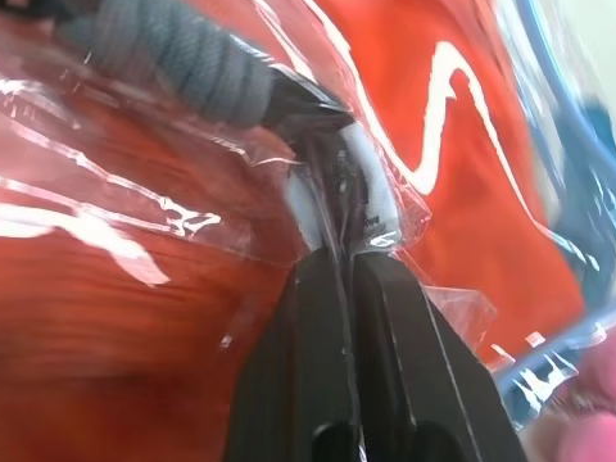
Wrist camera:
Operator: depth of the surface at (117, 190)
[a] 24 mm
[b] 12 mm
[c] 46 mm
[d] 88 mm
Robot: [d] 88 mm
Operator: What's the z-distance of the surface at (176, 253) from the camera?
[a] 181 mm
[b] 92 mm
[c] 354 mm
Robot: [b] 92 mm
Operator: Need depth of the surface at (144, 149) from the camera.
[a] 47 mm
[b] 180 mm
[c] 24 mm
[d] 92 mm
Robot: [d] 92 mm
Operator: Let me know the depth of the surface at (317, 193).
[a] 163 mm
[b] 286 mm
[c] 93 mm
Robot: [c] 93 mm
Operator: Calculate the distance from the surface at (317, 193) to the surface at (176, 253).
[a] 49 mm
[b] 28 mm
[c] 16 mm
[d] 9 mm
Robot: [b] 28 mm
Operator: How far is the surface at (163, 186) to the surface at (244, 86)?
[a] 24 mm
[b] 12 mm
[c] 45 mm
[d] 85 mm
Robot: [a] 24 mm
